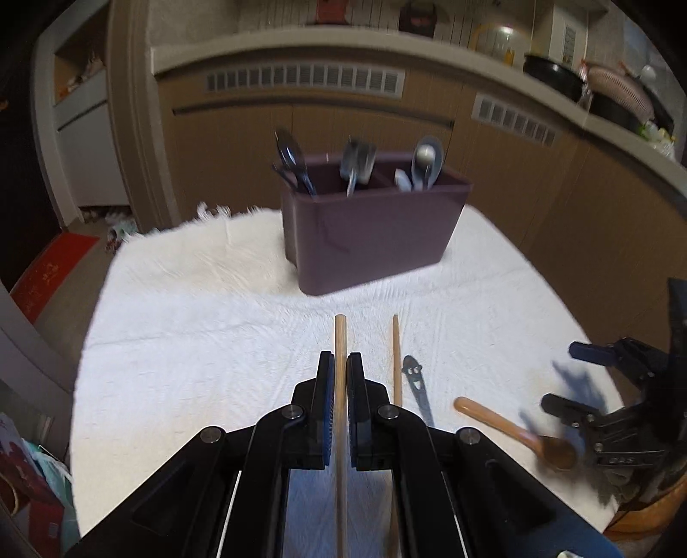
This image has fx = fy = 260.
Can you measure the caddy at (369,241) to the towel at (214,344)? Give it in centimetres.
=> 16.1cm.
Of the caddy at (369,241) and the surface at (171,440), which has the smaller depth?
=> The surface at (171,440).
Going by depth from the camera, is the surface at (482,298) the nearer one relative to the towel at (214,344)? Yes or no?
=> No.
